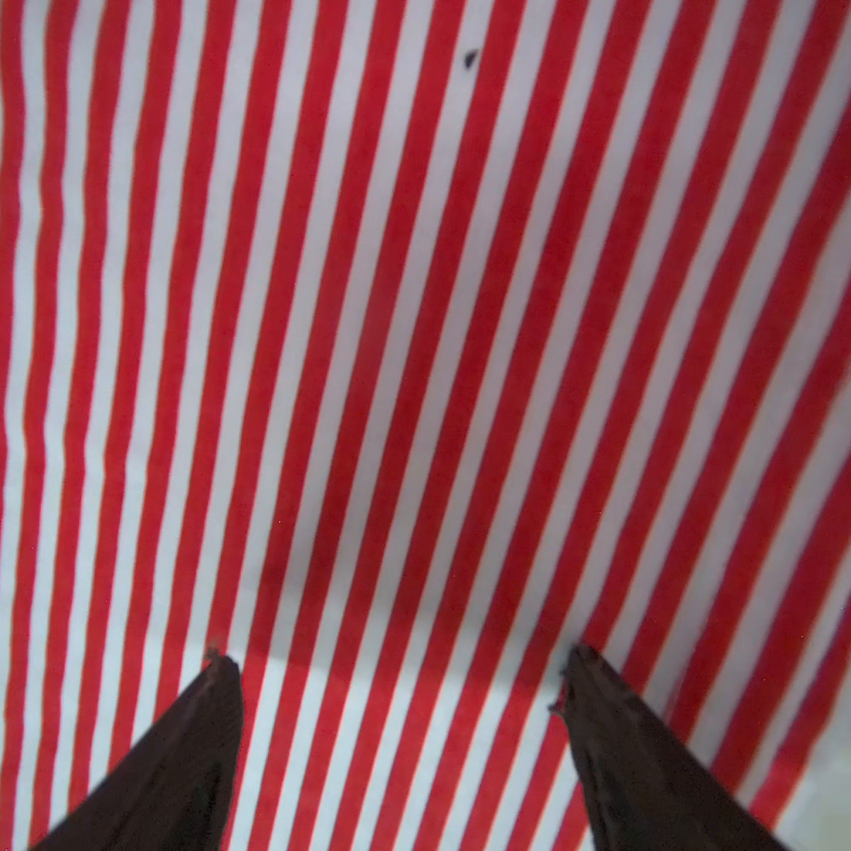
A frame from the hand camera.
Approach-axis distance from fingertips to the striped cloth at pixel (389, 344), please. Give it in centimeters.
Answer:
2.5 cm
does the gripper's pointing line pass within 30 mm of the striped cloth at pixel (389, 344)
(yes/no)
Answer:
No
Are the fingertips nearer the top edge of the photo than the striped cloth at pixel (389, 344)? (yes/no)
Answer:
No
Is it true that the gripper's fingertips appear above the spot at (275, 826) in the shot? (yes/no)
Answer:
Yes
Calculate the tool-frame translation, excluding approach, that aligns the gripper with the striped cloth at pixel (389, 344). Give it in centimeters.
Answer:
Left: 0.4 cm, then up: 5.8 cm
